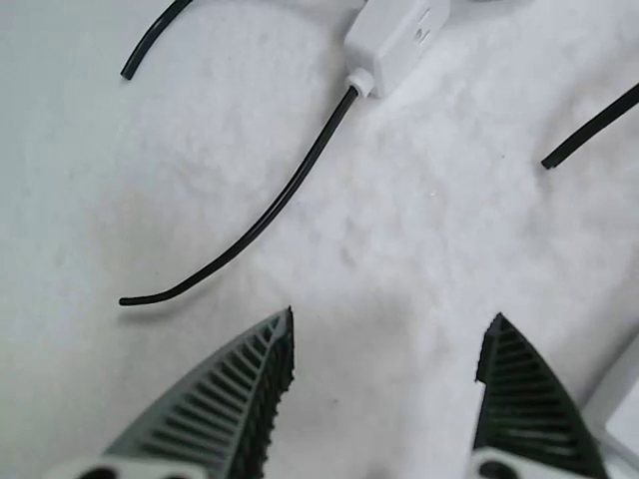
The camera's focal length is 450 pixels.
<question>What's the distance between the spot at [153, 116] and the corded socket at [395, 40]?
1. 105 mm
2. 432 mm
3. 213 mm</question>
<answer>1</answer>
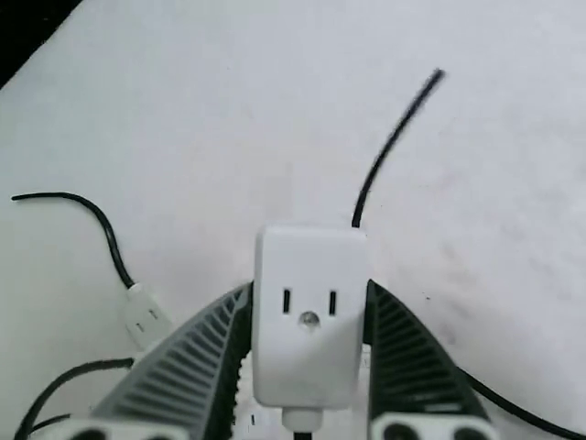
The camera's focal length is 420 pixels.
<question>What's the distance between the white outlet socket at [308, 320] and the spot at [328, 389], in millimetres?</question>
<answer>19 mm</answer>
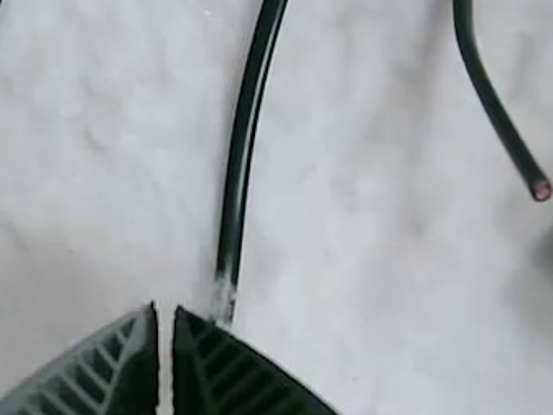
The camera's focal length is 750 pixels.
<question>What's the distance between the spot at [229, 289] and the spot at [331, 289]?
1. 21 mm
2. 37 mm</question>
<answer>1</answer>
